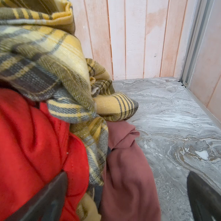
The gripper is lined up with the plaid near (25, 57) once it moves 0.065 meters to the left and 0.079 meters up.
The dull pink cloth near (126, 172) sits 0.092 meters from the gripper's fingertips.
The camera sees the plaid near (25, 57) at a depth of 0.080 meters.
